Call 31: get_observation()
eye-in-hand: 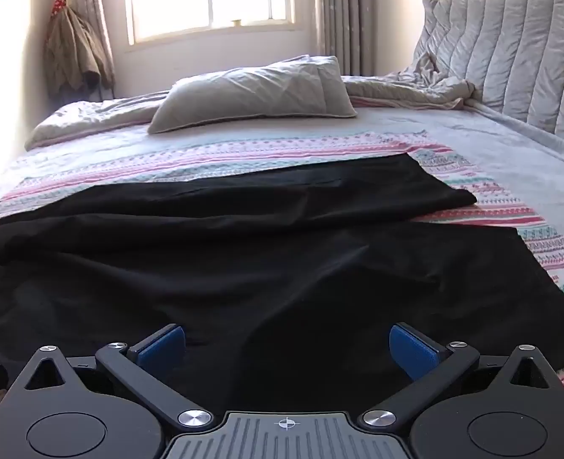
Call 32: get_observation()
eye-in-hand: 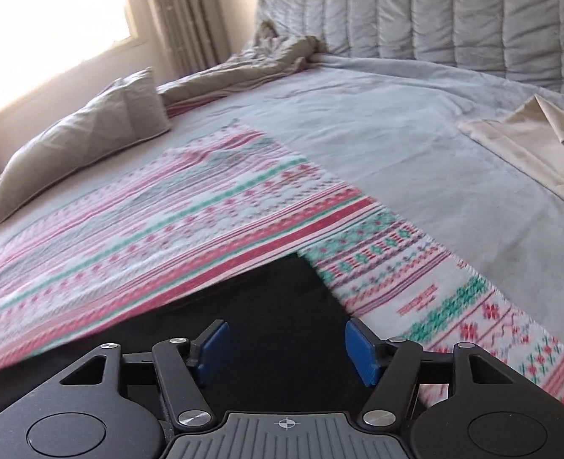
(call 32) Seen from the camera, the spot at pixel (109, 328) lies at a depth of 25.7 cm.
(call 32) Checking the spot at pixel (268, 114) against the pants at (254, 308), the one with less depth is the pants at (254, 308).
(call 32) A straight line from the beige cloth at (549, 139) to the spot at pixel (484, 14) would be 36.8 cm long.
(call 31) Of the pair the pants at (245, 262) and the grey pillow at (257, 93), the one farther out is the grey pillow.
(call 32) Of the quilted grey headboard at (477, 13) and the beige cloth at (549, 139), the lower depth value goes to the beige cloth.
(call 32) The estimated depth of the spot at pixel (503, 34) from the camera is 45.5 cm.
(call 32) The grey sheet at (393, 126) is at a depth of 49.4 cm.
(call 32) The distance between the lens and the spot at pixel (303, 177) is 40.7 cm.
